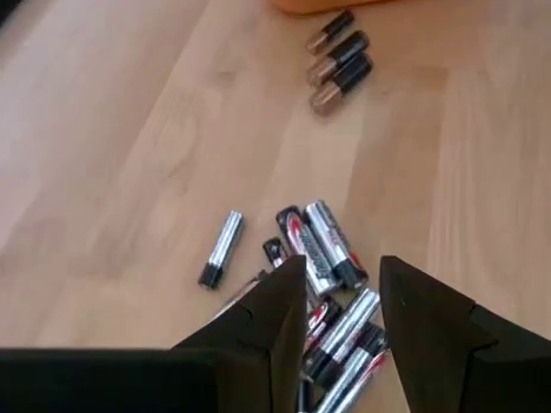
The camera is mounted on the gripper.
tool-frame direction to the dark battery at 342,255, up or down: down
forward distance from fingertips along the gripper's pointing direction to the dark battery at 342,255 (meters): 0.07
